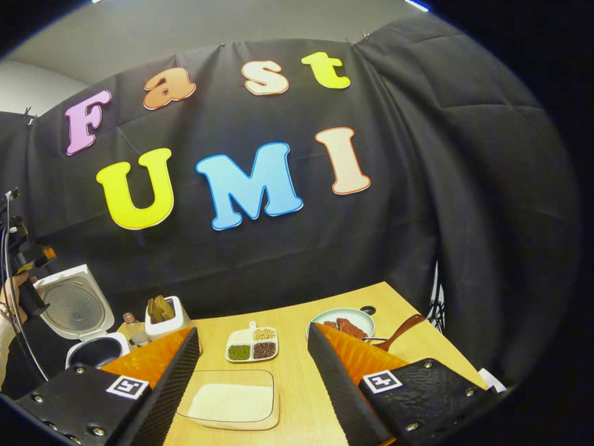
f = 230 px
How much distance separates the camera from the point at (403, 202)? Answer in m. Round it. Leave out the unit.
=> 0.89
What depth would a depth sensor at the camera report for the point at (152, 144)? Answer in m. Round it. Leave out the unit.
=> 0.64
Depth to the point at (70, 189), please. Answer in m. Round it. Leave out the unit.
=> 0.53
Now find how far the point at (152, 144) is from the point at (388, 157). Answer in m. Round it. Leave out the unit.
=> 0.94
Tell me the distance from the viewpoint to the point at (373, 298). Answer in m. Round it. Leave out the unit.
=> 0.73
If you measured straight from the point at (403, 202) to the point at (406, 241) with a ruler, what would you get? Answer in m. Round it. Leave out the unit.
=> 0.19
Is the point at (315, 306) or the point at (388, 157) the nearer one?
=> point at (315, 306)
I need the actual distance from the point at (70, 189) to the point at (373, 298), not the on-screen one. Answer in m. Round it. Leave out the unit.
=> 1.28
